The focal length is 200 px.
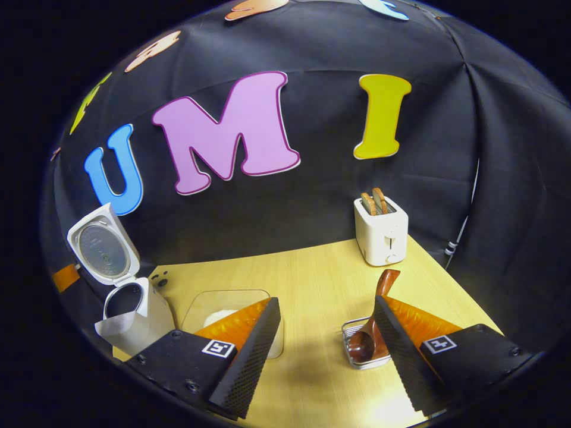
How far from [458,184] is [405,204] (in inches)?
9.10

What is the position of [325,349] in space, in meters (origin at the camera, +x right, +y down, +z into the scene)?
(0.064, 0.310, 0.291)

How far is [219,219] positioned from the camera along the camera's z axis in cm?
58.2

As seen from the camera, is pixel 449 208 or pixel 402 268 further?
pixel 449 208

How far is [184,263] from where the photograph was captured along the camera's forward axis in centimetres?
71.9

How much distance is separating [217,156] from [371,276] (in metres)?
0.55

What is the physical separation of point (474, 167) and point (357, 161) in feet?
1.50

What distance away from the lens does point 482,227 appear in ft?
1.26

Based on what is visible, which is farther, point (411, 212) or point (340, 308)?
point (411, 212)

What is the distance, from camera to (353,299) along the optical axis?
40.9 centimetres

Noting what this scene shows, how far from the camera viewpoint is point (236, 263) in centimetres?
68.2

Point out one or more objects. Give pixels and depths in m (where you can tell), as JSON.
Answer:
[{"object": "holder", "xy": [367, 365]}, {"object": "spoon", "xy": [372, 324]}, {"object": "toaster", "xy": [380, 232], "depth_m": 0.442}, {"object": "rice tray", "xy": [223, 309], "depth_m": 0.429}, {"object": "table", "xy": [306, 273], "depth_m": 0.553}]

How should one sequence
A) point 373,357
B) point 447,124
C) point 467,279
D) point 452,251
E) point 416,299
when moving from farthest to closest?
point 452,251
point 467,279
point 447,124
point 416,299
point 373,357

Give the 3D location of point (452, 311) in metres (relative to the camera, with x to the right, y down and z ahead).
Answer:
(0.358, 0.251, 0.247)

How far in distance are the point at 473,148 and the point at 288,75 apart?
64.1 centimetres

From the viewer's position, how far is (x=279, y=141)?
0.44 metres

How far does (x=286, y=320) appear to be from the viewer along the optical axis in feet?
1.30

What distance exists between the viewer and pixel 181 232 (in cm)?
60.2
